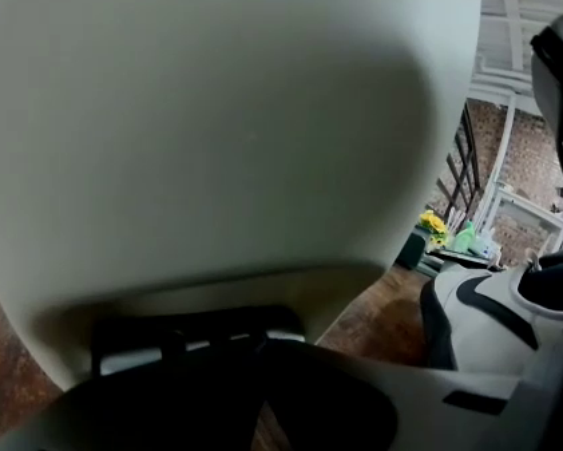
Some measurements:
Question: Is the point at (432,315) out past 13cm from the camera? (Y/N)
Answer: Y.

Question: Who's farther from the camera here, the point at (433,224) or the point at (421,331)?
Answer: The point at (433,224).

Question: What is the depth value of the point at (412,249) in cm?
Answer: About 50.5cm.

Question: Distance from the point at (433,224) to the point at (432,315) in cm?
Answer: About 72.9cm.

